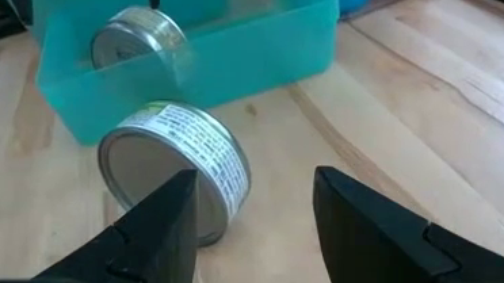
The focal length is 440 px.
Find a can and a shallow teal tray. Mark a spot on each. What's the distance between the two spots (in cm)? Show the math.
Can: pixel (172, 138), depth: about 21.9 cm
Shallow teal tray: pixel (259, 46), depth: about 35.1 cm
Gap in the image plane: about 8.6 cm
Depth gap = 35.1 - 21.9 = 13.2 cm
Distance = sqrt(gap in the image plane^2 + depth gap^2) = sqrt(8.6^2 + 13.2^2) = 15.8 cm
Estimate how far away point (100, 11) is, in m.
0.486
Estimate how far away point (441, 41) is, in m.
0.394
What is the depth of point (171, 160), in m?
0.229
